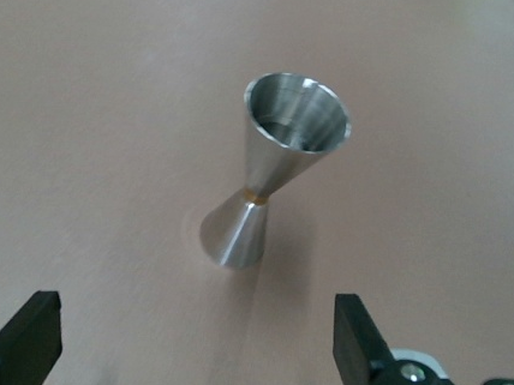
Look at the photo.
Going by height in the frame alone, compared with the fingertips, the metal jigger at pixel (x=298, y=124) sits higher.
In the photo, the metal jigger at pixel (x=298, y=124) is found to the right of the gripper.
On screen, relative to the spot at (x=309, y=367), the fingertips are higher.
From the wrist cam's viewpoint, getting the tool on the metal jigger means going up.
